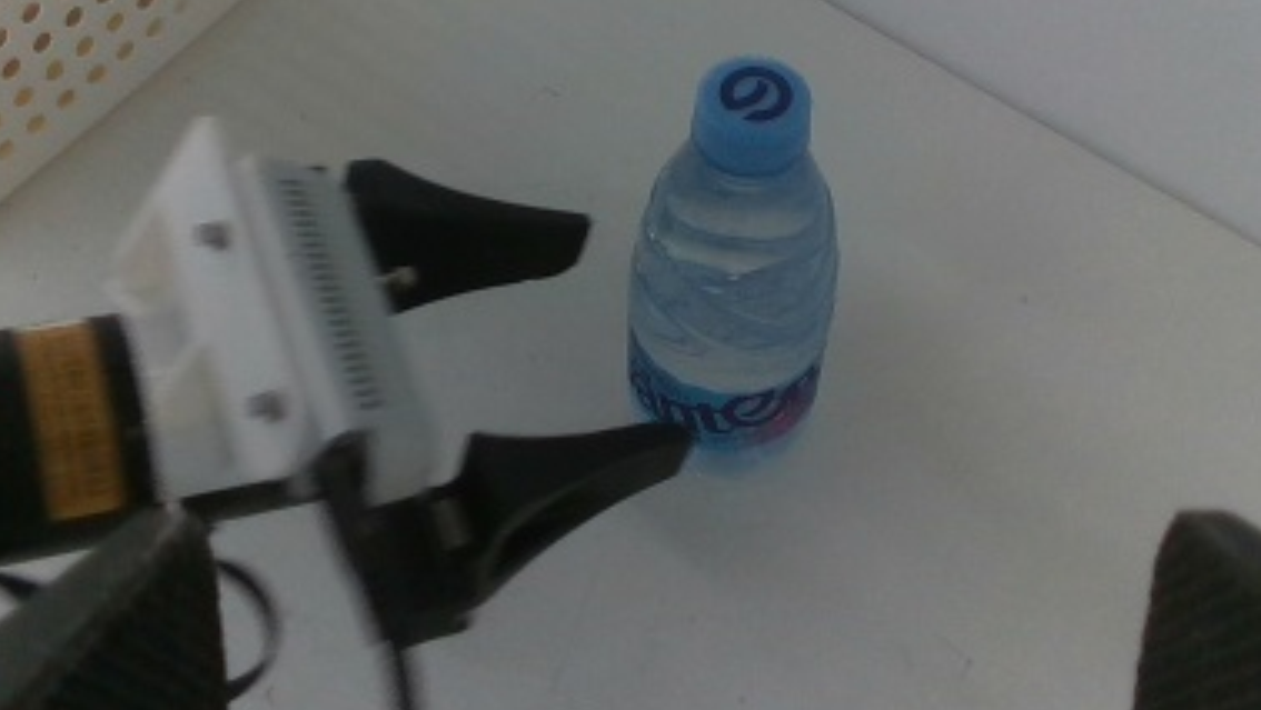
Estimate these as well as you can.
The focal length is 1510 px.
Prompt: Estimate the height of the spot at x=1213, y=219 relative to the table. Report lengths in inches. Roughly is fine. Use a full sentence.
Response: The spot at x=1213, y=219 is 0 in above the table.

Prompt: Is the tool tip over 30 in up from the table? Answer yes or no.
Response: No

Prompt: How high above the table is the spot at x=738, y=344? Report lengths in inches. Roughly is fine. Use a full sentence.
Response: The spot at x=738, y=344 is 4 in above the table.

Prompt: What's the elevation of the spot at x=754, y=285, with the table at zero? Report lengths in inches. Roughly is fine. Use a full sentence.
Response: Measured up from the table, the spot at x=754, y=285 is at 5 in.

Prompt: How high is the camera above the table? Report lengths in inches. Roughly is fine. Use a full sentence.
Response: The camera is 19 in above the table.

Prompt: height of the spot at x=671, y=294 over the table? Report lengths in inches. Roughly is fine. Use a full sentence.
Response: Relative to the table, the height of the spot at x=671, y=294 is 4 in.

